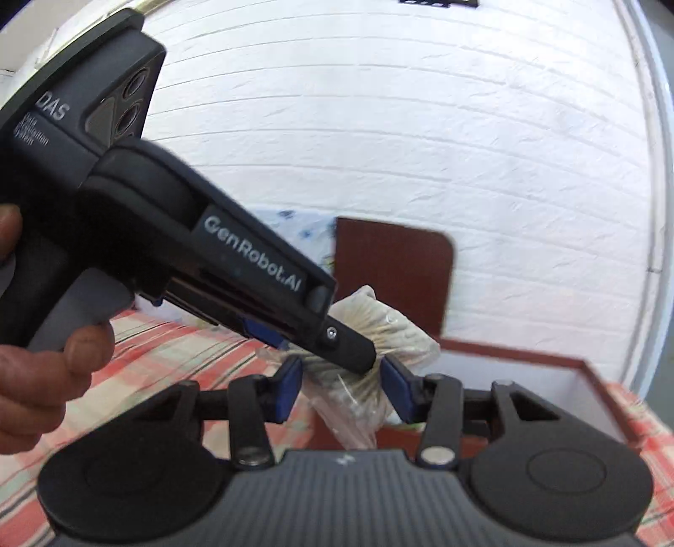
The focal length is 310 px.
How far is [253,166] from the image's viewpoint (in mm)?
559

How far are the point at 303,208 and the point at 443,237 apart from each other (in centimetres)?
24.7

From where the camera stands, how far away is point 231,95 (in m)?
0.542

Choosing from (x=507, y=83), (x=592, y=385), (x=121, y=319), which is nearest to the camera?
(x=592, y=385)

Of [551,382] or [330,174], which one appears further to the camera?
[330,174]

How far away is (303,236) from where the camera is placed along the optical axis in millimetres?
543

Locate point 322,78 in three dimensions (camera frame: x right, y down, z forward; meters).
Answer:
(-0.045, -0.412, 0.506)

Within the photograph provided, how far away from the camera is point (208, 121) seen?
56.0 centimetres

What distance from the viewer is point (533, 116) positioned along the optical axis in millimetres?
449

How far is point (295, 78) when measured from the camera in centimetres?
51.5

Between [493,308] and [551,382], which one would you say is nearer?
[551,382]

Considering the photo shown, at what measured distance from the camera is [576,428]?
54mm

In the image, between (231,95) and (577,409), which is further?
(231,95)

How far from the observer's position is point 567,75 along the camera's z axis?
16.13 inches

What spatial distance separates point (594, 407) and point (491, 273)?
0.322m

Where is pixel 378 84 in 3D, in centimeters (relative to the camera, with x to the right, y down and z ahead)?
(6.3, -38.5, 49.2)

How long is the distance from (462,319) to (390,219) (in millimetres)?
221

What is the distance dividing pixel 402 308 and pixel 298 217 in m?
0.242

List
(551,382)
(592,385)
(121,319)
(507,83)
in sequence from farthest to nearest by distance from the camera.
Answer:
(121,319), (507,83), (551,382), (592,385)

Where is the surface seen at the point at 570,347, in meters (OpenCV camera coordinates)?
(0.455, 0.115, 0.506)

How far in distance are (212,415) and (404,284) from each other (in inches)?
18.37

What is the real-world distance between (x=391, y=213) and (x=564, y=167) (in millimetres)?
358

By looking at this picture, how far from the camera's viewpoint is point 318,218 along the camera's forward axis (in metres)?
0.534
